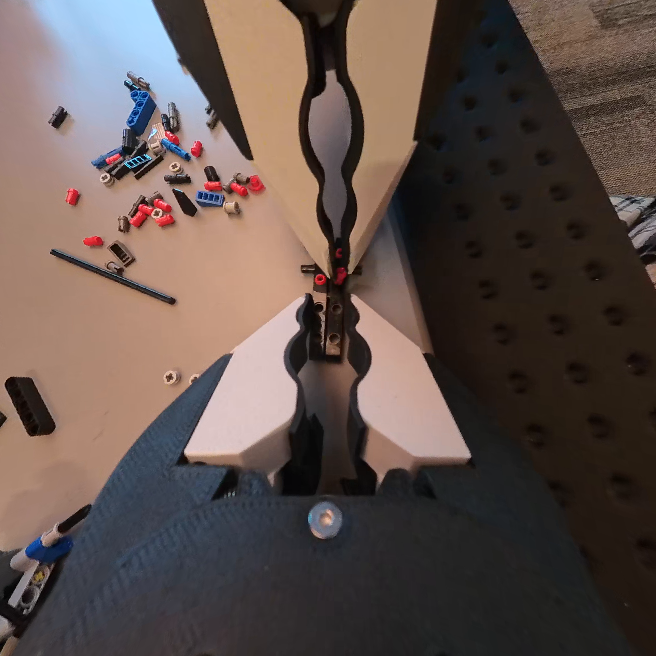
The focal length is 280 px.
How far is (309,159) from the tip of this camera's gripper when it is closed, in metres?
0.069

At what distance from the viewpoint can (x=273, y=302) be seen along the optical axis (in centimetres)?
16.0

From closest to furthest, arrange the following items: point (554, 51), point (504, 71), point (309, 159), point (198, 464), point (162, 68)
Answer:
point (198, 464) → point (309, 159) → point (504, 71) → point (162, 68) → point (554, 51)

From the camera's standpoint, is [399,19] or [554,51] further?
[554,51]

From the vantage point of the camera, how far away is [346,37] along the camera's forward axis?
0.079 m

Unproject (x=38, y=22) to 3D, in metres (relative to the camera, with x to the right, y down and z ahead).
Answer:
(-0.257, -0.270, 0.244)

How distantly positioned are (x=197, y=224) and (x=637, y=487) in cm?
24.9

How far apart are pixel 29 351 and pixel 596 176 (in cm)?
32.8

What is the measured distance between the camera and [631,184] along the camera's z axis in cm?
91.2

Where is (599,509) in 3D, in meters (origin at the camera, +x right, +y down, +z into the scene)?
(0.102, 0.069, 0.104)

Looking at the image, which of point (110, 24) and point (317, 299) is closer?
point (317, 299)

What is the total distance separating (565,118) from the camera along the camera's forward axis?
14.7cm

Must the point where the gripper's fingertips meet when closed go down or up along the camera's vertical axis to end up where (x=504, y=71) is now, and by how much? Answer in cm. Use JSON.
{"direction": "up", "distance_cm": 13.2}

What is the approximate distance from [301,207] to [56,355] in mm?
173

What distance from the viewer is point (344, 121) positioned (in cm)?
18.6

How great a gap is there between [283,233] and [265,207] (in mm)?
23

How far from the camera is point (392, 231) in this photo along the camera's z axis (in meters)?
0.163

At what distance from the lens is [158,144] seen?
0.188m

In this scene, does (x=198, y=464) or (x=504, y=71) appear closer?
(x=198, y=464)

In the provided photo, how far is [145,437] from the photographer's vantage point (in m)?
0.067

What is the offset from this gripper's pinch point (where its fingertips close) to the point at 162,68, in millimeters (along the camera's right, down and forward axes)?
(-129, -187, 63)

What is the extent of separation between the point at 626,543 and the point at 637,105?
1.583m

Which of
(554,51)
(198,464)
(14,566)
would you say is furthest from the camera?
(554,51)

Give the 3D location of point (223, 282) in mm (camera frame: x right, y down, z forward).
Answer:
(-63, -27, 166)

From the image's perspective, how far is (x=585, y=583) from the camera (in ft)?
0.147

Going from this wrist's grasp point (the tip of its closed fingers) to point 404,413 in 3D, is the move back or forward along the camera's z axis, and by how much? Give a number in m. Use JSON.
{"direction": "back", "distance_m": 0.078}

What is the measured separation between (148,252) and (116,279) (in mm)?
25
